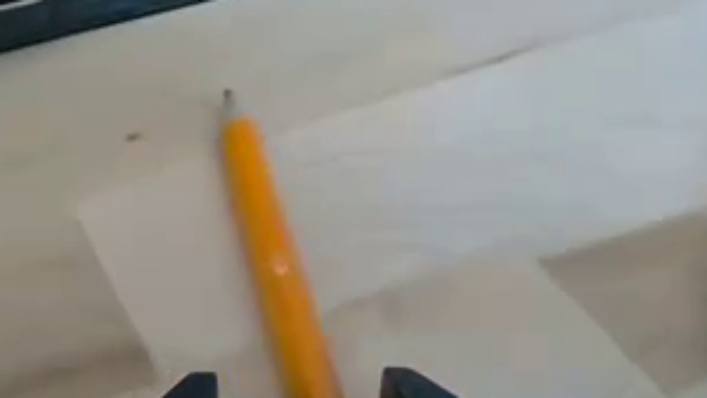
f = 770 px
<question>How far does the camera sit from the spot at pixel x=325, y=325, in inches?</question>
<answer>The spot at pixel x=325, y=325 appears at a camera distance of 4.8in.</answer>
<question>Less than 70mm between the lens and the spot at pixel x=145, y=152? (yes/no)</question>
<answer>no</answer>
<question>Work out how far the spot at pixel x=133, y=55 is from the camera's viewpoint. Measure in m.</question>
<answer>The spot at pixel x=133, y=55 has a depth from the camera of 0.166m.</answer>
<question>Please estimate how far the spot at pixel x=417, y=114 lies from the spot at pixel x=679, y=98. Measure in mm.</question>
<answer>The straight-line distance between the spot at pixel x=417, y=114 and the spot at pixel x=679, y=98 is 59mm.</answer>
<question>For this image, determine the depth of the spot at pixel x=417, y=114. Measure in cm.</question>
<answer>The spot at pixel x=417, y=114 has a depth from the camera of 16.5cm.</answer>
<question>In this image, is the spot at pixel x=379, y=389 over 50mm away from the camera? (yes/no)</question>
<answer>yes</answer>
